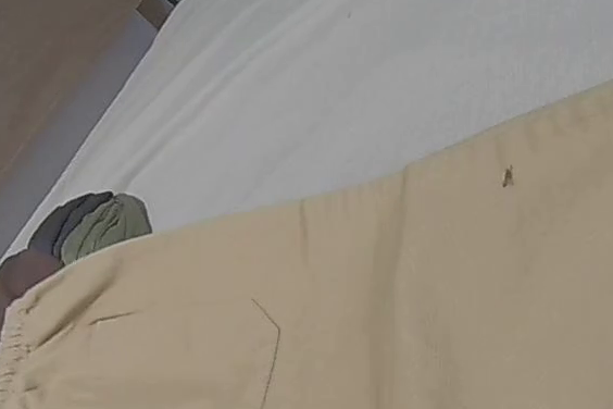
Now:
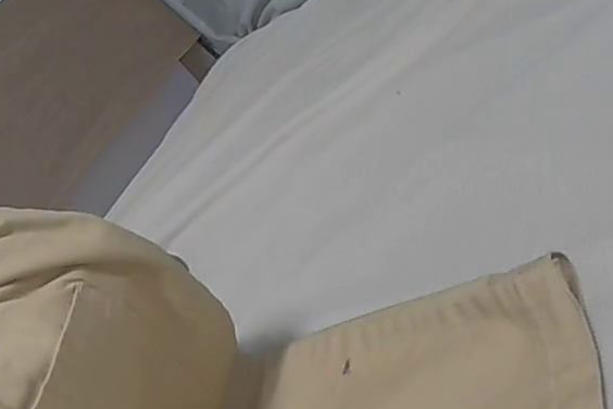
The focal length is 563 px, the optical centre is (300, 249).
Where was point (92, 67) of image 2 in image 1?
[48, 20]
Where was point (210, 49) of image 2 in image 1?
out of view
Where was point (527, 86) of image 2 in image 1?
out of view
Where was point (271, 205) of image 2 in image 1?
[225, 135]
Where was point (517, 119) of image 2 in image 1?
[468, 24]
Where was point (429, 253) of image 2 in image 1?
[380, 161]
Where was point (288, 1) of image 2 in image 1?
out of view
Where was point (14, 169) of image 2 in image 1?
out of view
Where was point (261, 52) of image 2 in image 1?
out of view
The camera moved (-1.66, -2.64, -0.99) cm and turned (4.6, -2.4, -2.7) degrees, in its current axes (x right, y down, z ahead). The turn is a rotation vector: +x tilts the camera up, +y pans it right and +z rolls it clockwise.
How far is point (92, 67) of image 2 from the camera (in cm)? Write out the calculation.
In image 1: (48, 20)
Lens distortion: too large to triangulate
Estimated depth ≈ 121.0 cm
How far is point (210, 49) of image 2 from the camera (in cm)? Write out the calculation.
In image 1: out of view, so can't triangulate
Estimated depth ≈ 144.8 cm
